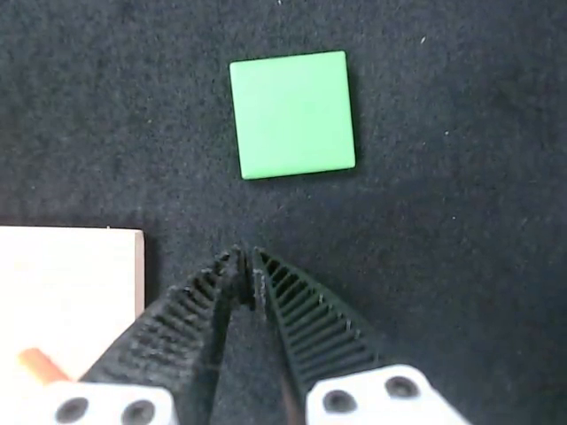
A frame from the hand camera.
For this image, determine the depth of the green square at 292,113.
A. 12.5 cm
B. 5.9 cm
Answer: A. 12.5 cm
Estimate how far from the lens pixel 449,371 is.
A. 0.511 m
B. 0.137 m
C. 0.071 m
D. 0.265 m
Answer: B. 0.137 m
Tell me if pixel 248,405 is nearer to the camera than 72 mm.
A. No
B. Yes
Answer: A. No
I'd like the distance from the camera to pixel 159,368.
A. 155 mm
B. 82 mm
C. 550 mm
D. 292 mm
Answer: B. 82 mm
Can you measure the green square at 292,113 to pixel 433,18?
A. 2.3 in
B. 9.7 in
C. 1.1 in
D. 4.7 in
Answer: A. 2.3 in
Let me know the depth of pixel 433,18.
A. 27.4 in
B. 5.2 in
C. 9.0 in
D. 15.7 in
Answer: B. 5.2 in
